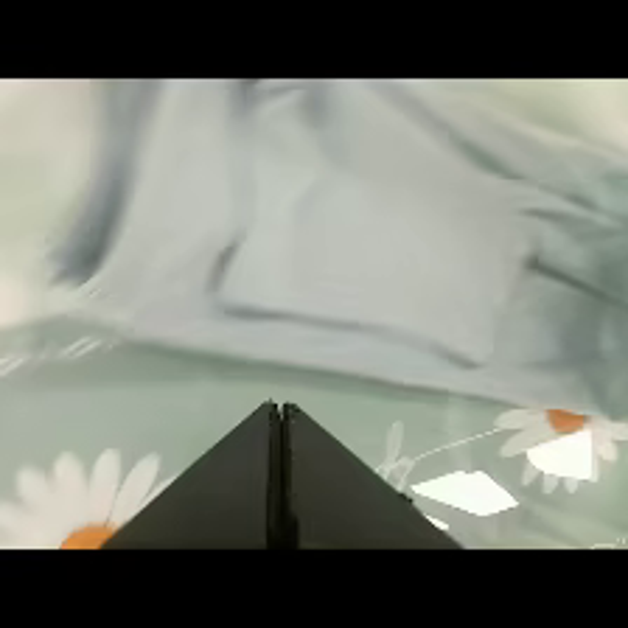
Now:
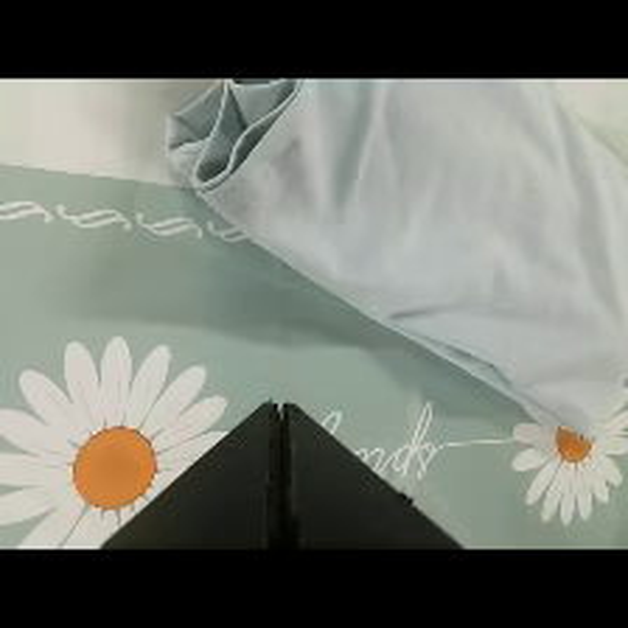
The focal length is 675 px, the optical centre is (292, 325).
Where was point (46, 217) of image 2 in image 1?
out of view
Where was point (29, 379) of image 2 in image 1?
out of view
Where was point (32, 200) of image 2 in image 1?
out of view
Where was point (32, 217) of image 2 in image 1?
out of view
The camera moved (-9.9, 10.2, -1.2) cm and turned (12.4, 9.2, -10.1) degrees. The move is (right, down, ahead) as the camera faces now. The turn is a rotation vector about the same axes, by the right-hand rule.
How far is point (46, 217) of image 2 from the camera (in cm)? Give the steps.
Same point in image 1: out of view, so can't triangulate
Estimated depth: about 28.9 cm
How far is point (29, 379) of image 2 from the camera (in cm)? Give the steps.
Same point in image 1: out of view, so can't triangulate
Estimated depth: about 28.9 cm
